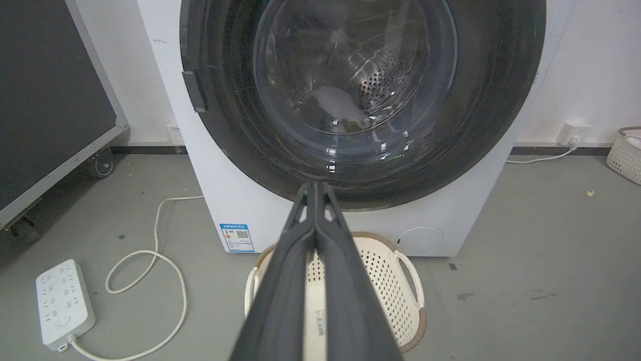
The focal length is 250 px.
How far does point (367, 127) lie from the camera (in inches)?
18.27

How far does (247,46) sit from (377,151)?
280 millimetres

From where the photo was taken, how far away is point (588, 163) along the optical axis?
989 mm

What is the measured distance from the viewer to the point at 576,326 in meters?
0.506

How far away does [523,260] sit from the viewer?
64.8 cm

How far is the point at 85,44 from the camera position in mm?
849

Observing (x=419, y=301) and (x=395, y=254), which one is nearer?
(x=419, y=301)

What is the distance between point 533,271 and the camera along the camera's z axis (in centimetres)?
62.3

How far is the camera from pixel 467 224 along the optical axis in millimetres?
559

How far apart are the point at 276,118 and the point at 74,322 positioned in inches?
25.89

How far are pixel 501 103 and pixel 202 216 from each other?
2.769ft

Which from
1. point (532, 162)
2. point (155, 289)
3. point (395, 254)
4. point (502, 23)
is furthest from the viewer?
point (532, 162)

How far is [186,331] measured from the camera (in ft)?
1.753

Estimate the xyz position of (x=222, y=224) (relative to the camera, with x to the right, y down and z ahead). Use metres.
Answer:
(-0.235, 0.118, 0.592)

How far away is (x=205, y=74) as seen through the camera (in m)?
0.358

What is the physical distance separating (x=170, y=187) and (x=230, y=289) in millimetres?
562

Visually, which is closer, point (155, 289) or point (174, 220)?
point (155, 289)

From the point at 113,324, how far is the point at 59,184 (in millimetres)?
849

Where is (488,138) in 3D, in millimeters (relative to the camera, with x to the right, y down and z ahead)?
(263, -58, 373)

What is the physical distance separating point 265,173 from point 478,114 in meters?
0.360

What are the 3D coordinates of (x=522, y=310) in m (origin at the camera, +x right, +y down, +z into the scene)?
(0.475, 0.312, 0.546)

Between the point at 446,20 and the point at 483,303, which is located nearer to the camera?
the point at 446,20

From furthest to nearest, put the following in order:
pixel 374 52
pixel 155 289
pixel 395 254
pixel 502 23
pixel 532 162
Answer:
pixel 532 162 > pixel 155 289 > pixel 395 254 > pixel 374 52 > pixel 502 23
